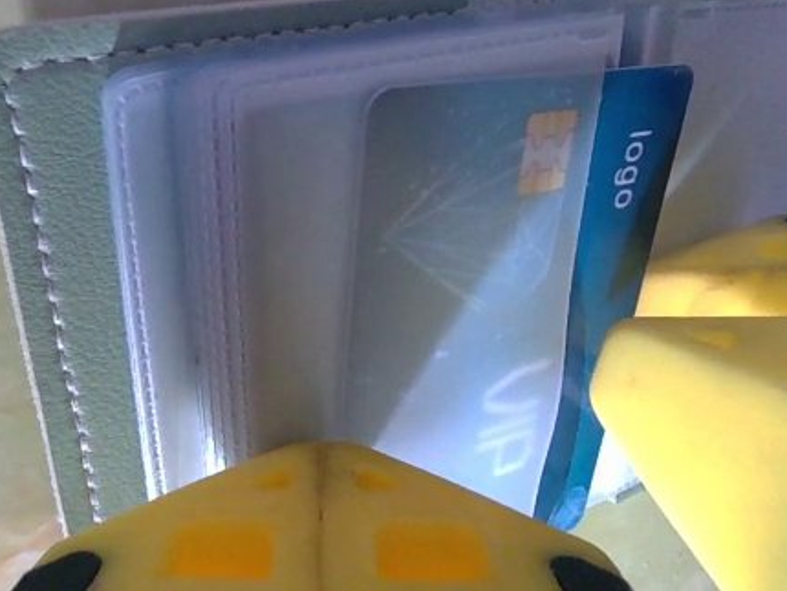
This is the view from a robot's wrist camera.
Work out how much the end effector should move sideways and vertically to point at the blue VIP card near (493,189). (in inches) right: 0.8, up: 1.2
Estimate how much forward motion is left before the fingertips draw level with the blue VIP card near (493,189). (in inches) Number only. 0.4
